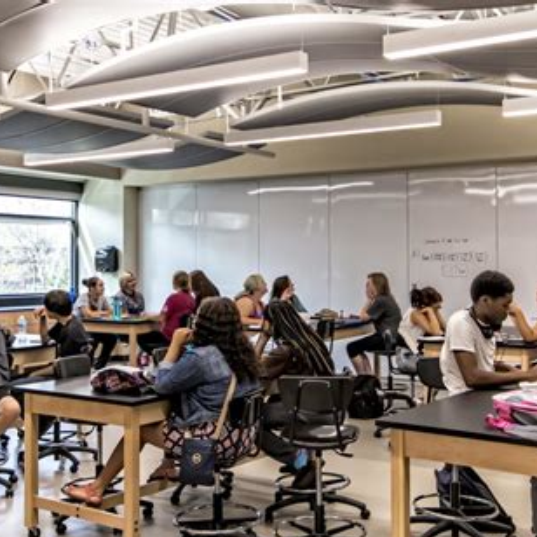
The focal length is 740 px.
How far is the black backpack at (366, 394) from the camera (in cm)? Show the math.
Opposite edges: (365, 374), (365, 419)
True size ~ 31.7 cm
Size in pixels = 419 - 374 = 45 px
Distance = focal length * true size / size in pixels = 740 * 31.7 / 45 = 521.3 cm
